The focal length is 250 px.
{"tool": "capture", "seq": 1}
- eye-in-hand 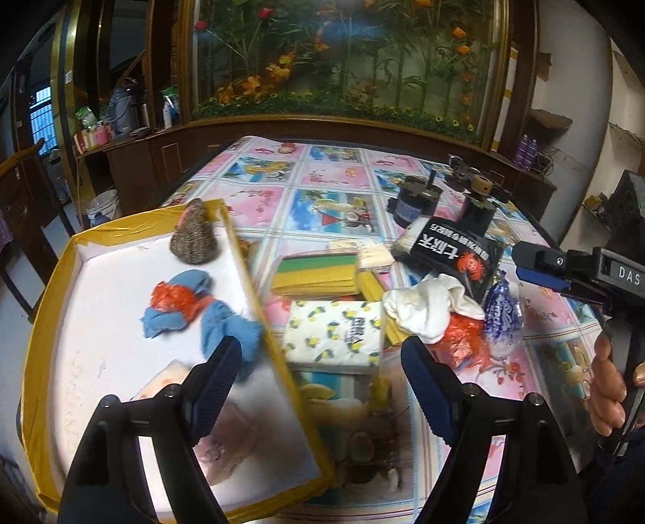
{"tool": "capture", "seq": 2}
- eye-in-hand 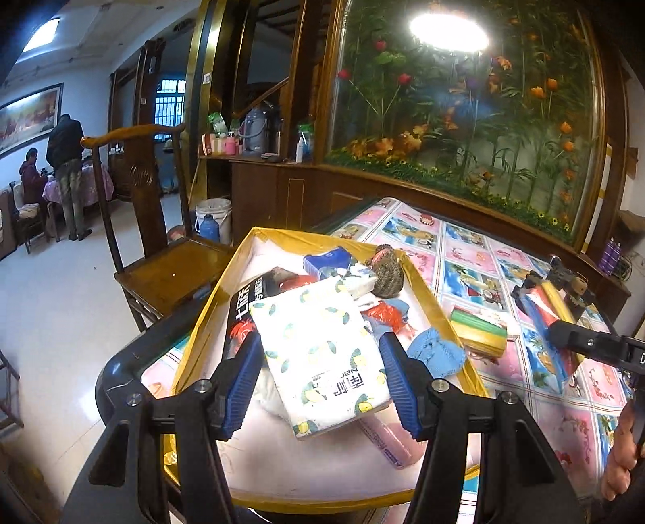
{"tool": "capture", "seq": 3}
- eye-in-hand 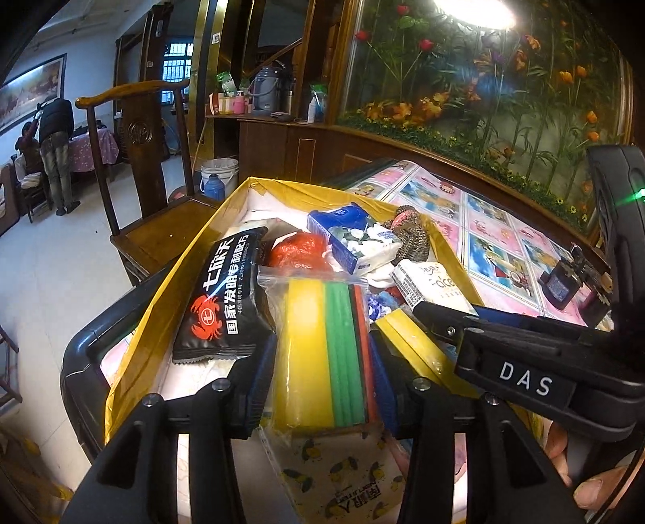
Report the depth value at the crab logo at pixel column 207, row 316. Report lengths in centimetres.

13.3

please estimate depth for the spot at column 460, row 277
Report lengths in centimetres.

21.6

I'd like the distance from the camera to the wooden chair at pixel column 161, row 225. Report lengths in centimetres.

73.0

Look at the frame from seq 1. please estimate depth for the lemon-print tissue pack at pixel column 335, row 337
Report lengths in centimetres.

16.9

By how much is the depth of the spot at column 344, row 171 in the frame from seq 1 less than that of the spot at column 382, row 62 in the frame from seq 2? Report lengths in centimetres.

58.1

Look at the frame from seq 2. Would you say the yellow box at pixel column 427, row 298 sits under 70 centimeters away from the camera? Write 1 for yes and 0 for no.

1

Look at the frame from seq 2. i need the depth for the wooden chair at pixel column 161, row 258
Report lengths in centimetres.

82.5

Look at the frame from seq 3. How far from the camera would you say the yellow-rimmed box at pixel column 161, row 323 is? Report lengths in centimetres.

12.0

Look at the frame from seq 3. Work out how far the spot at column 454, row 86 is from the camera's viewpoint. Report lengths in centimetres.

90.8

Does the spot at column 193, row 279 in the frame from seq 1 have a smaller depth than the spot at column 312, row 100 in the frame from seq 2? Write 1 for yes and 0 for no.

1

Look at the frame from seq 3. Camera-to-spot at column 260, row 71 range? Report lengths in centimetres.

121.5

